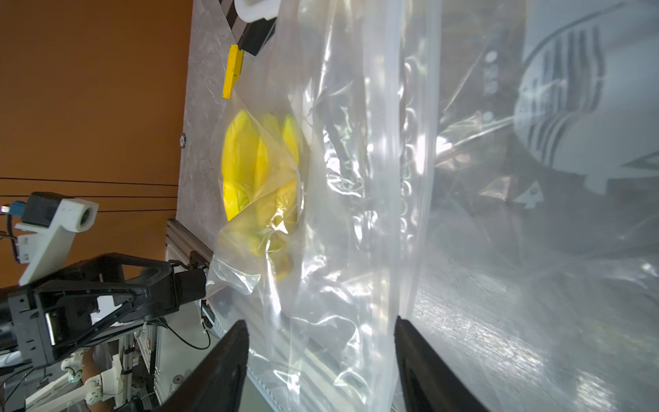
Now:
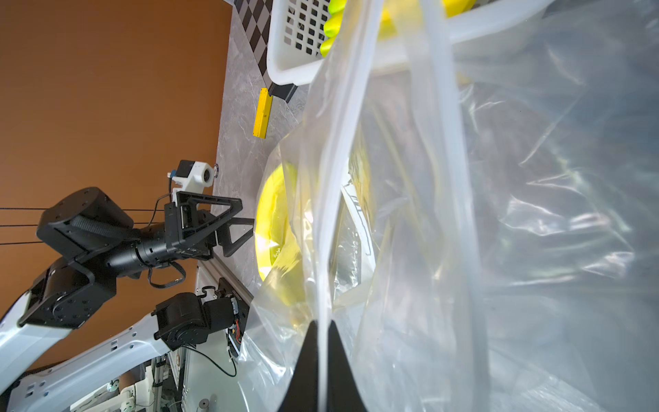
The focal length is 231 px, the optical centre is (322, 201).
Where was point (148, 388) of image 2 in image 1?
[116, 376]
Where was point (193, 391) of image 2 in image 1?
[166, 371]
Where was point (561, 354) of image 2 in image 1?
[510, 267]
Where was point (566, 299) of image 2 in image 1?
[517, 217]
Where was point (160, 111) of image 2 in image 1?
[116, 71]
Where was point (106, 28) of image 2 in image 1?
out of view
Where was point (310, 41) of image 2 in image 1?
out of view
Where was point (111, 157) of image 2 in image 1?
[58, 120]
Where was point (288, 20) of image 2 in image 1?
out of view
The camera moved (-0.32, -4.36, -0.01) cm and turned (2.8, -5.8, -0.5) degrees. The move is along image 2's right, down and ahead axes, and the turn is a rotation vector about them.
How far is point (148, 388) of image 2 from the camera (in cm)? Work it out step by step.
Match in image 1: (116, 376)
Lens distortion: small, but non-square pixels can throw off triangulation
Estimated depth ≈ 109.7 cm
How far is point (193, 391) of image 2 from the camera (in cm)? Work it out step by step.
Match in image 1: (166, 371)
Lens distortion: small, but non-square pixels can throw off triangulation
Estimated depth ≈ 76.4 cm
